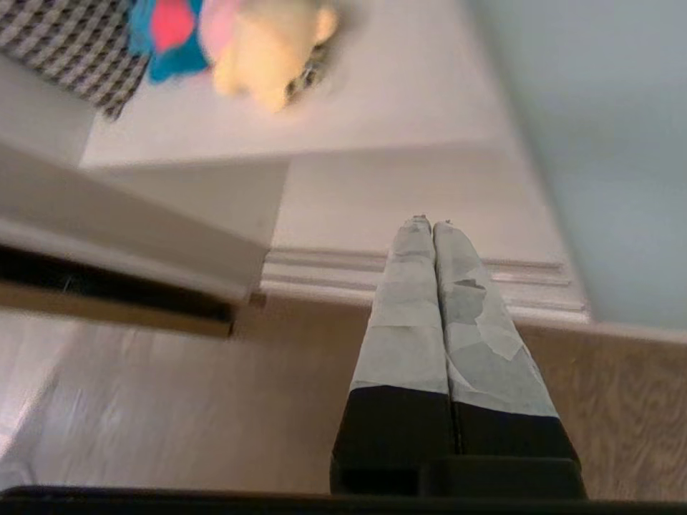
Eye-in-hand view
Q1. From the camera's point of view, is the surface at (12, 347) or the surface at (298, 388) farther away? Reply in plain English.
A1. Between the surface at (12, 347) and the surface at (298, 388), the one that lies farther from the camera is the surface at (12, 347).

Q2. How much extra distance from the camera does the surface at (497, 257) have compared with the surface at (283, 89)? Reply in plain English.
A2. The additional distance from the camera to the surface at (497, 257), beyond the surface at (283, 89), is 350 millimeters.

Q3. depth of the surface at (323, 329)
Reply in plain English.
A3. The surface at (323, 329) lies at roughly 1114 millimeters from the camera.

